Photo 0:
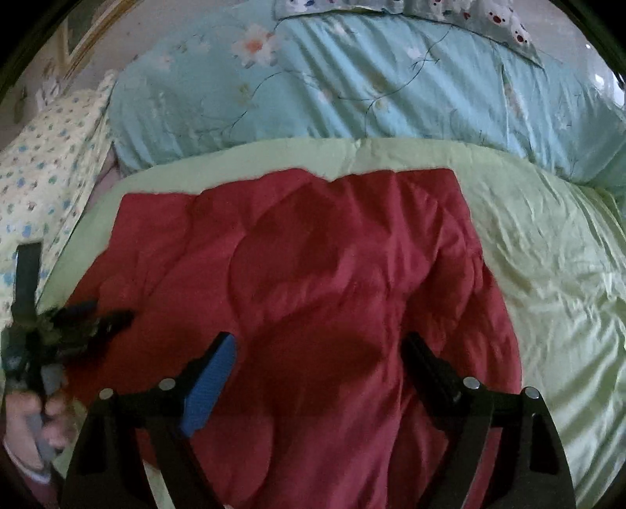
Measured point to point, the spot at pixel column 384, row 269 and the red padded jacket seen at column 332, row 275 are 3 centimeters apart.
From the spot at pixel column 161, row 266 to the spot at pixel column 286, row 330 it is 14 centimeters.
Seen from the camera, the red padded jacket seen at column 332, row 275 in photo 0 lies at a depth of 14 centimeters.
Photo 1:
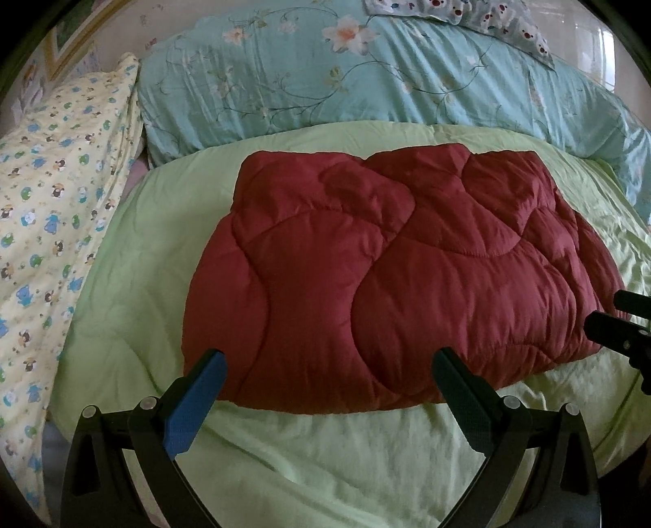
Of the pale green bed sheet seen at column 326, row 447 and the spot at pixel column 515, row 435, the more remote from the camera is the pale green bed sheet seen at column 326, row 447.
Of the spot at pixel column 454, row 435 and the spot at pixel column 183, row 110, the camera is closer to the spot at pixel column 454, row 435.
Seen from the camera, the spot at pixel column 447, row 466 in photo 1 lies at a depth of 16 centimeters.
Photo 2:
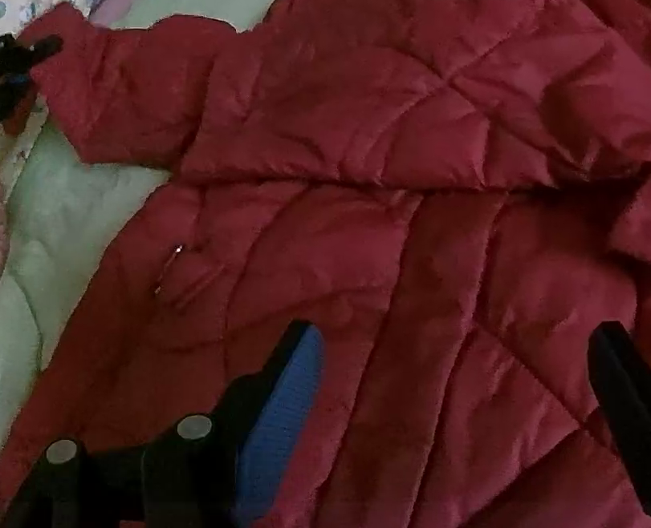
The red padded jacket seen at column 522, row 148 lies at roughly 19 centimeters from the camera.
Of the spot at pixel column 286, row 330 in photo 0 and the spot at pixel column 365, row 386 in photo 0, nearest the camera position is the spot at pixel column 365, row 386 in photo 0.
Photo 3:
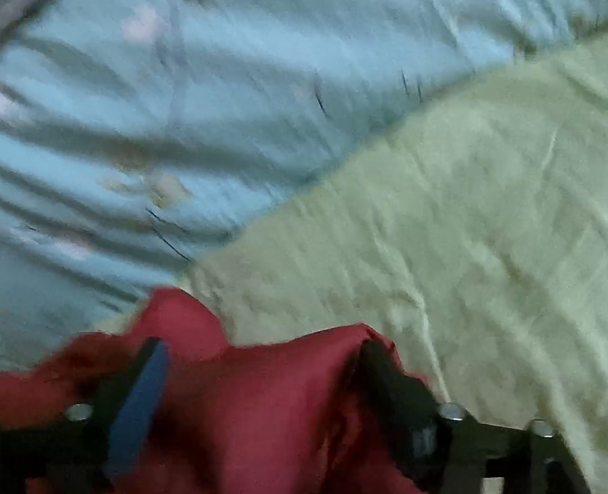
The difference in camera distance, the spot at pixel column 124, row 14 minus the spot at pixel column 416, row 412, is 11 centimeters.
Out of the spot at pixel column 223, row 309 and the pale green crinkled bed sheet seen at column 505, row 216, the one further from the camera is the spot at pixel column 223, row 309.
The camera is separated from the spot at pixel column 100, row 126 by 21 centimeters.
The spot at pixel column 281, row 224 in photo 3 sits 27 centimeters from the camera.
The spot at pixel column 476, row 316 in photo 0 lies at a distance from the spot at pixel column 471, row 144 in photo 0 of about 42 centimeters.
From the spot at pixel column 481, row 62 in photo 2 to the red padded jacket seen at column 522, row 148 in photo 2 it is 5 centimeters.
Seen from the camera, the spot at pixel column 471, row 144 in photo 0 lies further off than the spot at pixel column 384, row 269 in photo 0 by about 21 centimeters.
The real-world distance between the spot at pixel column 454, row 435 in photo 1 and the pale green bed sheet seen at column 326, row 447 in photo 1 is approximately 12 centimeters.
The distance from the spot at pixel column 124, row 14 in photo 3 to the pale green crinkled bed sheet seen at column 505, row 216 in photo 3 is 30 centimeters.
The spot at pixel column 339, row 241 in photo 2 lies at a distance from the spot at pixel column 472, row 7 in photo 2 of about 14 centimeters.
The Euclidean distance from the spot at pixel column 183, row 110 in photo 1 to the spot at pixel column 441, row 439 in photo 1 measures 84 centimeters.
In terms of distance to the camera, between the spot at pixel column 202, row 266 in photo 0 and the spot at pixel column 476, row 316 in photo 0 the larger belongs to the spot at pixel column 202, row 266 in photo 0.
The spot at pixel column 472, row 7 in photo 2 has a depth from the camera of 22 centimeters.
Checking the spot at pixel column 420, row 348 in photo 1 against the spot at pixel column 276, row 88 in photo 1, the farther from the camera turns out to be the spot at pixel column 276, row 88 in photo 1.
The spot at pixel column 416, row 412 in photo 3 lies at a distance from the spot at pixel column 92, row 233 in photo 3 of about 28 centimeters.
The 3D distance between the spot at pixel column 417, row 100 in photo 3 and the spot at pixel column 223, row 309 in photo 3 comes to 23 centimeters.
